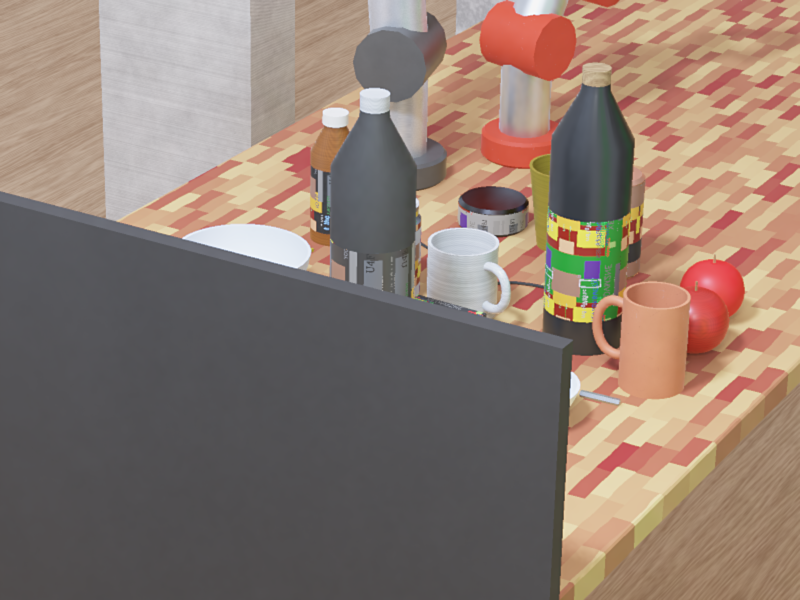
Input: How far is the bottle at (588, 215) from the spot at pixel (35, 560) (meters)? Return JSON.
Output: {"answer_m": 0.67}
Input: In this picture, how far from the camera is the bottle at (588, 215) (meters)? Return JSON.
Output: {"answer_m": 2.57}
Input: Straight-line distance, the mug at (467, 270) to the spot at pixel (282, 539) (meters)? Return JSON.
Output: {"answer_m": 0.51}
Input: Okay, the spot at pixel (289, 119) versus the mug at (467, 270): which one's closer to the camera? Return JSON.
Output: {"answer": "mug at (467, 270)"}
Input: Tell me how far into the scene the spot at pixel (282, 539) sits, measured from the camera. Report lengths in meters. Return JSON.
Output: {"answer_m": 2.27}
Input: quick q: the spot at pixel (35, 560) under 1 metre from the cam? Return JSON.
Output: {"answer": false}
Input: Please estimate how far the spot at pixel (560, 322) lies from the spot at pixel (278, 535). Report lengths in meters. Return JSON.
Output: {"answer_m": 0.49}
